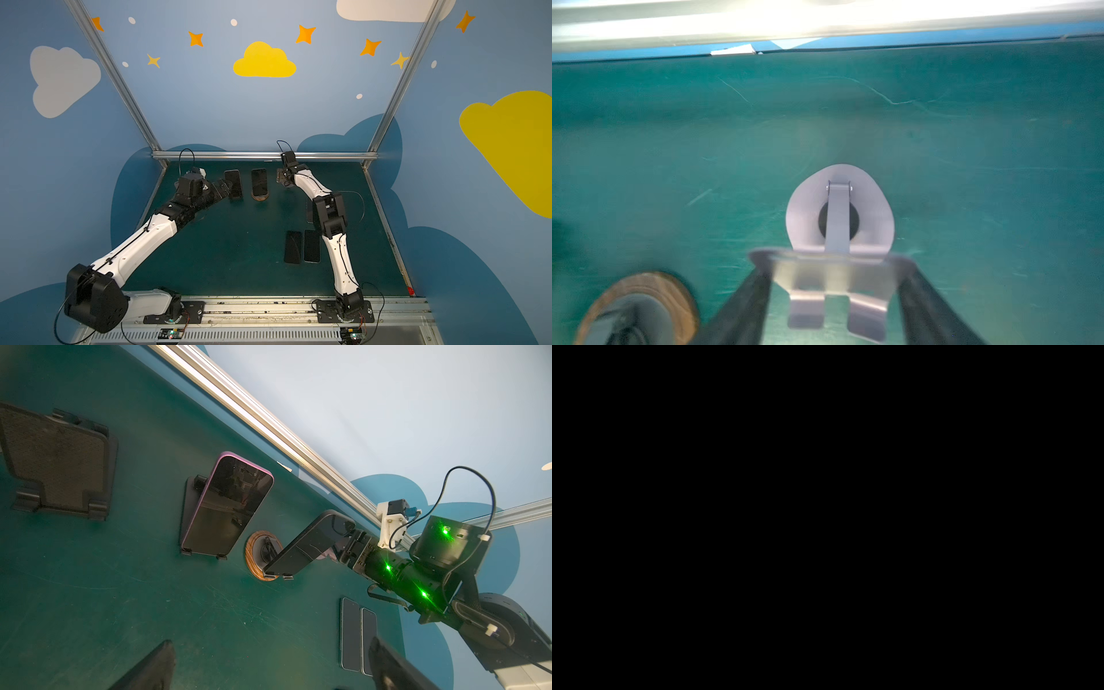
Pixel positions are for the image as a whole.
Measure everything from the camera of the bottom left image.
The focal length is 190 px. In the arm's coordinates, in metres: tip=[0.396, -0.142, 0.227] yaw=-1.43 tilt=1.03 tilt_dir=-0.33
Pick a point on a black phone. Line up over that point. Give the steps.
Black phone: at (304, 545)
Spot straight below the gripper: (169, 635)
Offset right in the picture ≈ 0.132 m
Offset up in the picture ≈ 0.107 m
Picture right, in the arm's axes = (cos(yaw), sin(yaw)) = (cos(-1.43), sin(-1.43)) = (0.140, -0.990)
Picture up, in the arm's axes = (-sin(yaw), cos(yaw)) = (0.990, 0.140)
Move = offset right × picture right + offset up × picture up = 0.132 × (0.140, -0.990) + 0.107 × (0.990, 0.140) = (0.124, -0.116) m
Target = tip + move = (0.396, -0.142) + (0.124, -0.116) = (0.520, -0.258) m
Distance to move = √(0.124² + (-0.116)²) = 0.170 m
Already lined up (within 0.02 m)? 0.170 ≥ 0.02, so no
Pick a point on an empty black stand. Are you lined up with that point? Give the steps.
Empty black stand: at (57, 464)
Spot straight below the gripper: (169, 635)
Offset right in the picture ≈ -0.135 m
Offset up in the picture ≈ 0.139 m
Picture right, in the arm's axes = (cos(yaw), sin(yaw)) = (cos(-1.43), sin(-1.43)) = (0.140, -0.990)
Picture up, in the arm's axes = (-sin(yaw), cos(yaw)) = (0.990, 0.140)
Move = offset right × picture right + offset up × picture up = -0.135 × (0.140, -0.990) + 0.139 × (0.990, 0.140) = (0.119, 0.153) m
Target = tip + move = (0.396, -0.142) + (0.119, 0.153) = (0.515, 0.011) m
Distance to move = √(0.119² + 0.153²) = 0.194 m
Lined up (within 0.02 m)? 0.194 ≥ 0.02, so no
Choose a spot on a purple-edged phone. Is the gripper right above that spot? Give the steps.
Purple-edged phone: at (227, 506)
Spot straight below the gripper: (169, 635)
Offset right in the picture ≈ 0.018 m
Offset up in the picture ≈ 0.136 m
Picture right, in the arm's axes = (cos(yaw), sin(yaw)) = (cos(-1.43), sin(-1.43)) = (0.140, -0.990)
Picture up, in the arm's axes = (-sin(yaw), cos(yaw)) = (0.990, 0.140)
Move = offset right × picture right + offset up × picture up = 0.018 × (0.140, -0.990) + 0.136 × (0.990, 0.140) = (0.137, 0.001) m
Target = tip + move = (0.396, -0.142) + (0.137, 0.001) = (0.533, -0.141) m
Distance to move = √(0.137² + 0.001²) = 0.137 m
Lined up (within 0.02 m)? 0.137 ≥ 0.02, so no
